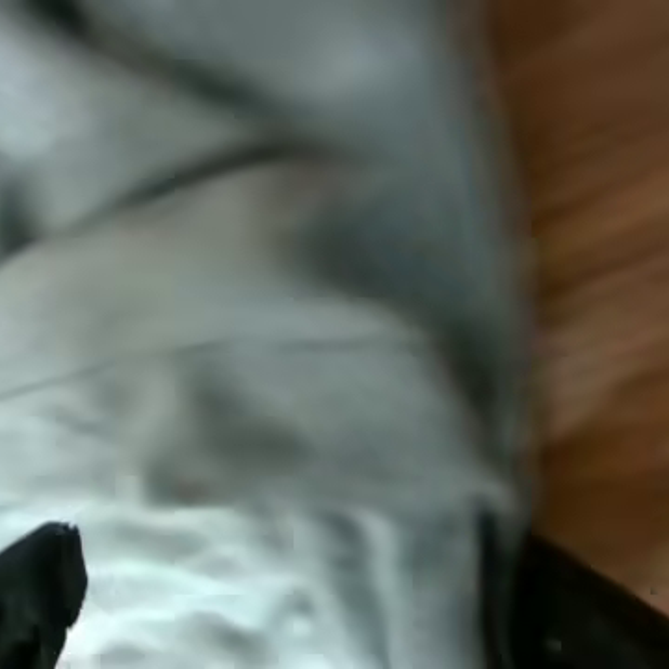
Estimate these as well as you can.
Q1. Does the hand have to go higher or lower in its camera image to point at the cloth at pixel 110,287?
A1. Up

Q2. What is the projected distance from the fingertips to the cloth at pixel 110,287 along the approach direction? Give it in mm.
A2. Approximately 25 millimeters

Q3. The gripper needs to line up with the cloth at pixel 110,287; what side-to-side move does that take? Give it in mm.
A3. Left 30 millimeters

